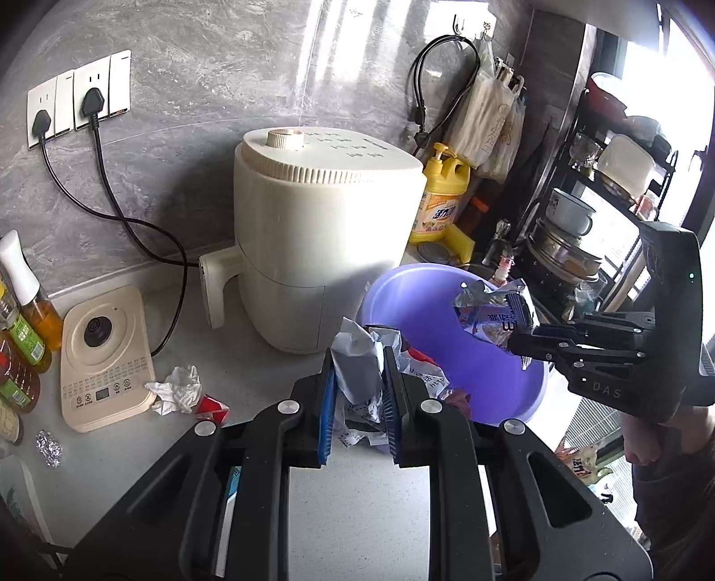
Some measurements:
**Question:** Along the viewing direction, how far away is point [511, 191]? Give it in m.
**Answer:** about 0.611 m

**Question:** What's the camera depth reading for point [337, 350]? Give it in m.
**Answer:** about 0.108 m

**Question:** Which one is deeper in the image, point [133, 318] or point [443, 99]?
**Answer:** point [443, 99]

**Question:** Guess how far point [320, 56] is from the lens. Give it in m.
**Answer:** about 0.298 m

**Question:** Estimate, in the real 3D scene, the distance from point [443, 99] to point [487, 158]. Give it in m.
**Answer:** about 0.169 m

**Question:** Looking at this photo, is point [487, 158] or point [182, 444] farther from where the picture was taken?
**Answer:** point [487, 158]

